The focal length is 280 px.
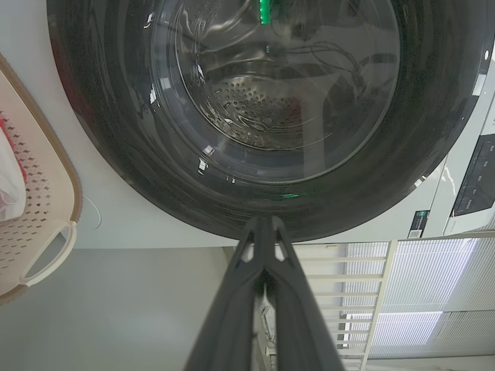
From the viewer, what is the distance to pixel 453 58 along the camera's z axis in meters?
0.28

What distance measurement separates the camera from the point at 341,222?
0.41 metres

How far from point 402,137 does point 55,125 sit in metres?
0.50

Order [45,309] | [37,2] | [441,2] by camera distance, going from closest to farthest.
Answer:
[441,2]
[37,2]
[45,309]

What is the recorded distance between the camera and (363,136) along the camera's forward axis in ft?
1.26

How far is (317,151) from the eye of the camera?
42.5 cm

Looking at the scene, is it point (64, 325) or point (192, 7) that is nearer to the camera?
point (192, 7)

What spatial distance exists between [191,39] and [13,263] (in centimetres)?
39.8

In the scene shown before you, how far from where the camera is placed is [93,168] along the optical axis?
46.8 centimetres

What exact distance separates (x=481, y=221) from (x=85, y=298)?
2.717ft

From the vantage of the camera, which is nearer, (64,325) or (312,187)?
(312,187)

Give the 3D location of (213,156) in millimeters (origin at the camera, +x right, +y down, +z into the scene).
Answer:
(-53, -46, 450)

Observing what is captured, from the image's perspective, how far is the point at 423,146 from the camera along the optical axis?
1.093ft

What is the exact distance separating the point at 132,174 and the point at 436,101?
0.41 m

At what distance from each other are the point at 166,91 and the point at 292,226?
27.2 centimetres

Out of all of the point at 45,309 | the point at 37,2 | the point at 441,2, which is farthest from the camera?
the point at 45,309

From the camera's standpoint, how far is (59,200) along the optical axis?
0.47m

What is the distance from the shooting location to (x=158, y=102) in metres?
0.40

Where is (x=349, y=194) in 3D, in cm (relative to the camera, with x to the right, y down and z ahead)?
(15.6, 1.3, 41.0)

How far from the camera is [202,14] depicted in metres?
0.35

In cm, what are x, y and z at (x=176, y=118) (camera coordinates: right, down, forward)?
(-10.3, -9.9, 42.3)

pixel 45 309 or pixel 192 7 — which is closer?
pixel 192 7

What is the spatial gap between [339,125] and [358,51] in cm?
10.0
